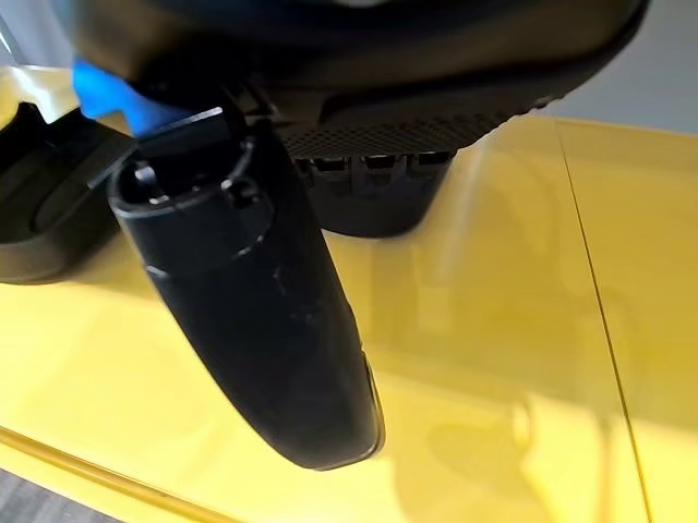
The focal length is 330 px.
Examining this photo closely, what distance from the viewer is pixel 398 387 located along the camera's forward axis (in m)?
0.207

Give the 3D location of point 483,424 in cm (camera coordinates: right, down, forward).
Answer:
(8.0, 9.0, 19.3)

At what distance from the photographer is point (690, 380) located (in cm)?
20.6

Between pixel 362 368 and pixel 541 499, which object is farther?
pixel 541 499

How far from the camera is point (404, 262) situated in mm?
272

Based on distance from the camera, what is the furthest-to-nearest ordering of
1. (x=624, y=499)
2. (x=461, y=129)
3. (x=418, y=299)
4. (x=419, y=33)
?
(x=418, y=299) → (x=624, y=499) → (x=461, y=129) → (x=419, y=33)

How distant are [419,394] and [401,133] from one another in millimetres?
178

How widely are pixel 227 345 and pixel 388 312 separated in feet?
0.619

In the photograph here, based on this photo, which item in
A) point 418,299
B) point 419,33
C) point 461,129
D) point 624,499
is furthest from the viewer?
point 418,299

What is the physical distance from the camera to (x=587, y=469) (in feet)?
0.575

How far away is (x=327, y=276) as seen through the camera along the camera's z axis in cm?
6.5

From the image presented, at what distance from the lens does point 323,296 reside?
0.212 feet

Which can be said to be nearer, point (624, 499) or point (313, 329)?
point (313, 329)

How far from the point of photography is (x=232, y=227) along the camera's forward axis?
0.050 meters

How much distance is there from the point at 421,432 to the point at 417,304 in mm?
89

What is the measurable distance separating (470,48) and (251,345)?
5.9 centimetres

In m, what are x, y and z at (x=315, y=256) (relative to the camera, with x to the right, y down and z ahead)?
(-0.006, -0.003, 0.062)

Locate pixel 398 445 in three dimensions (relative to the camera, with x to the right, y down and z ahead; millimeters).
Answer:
(29, 98, 184)

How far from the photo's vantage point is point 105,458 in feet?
0.597

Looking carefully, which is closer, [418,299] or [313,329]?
[313,329]

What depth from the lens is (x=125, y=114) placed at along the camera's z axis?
0.166ft

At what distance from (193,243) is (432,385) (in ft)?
0.630

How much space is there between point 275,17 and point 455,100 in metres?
0.030
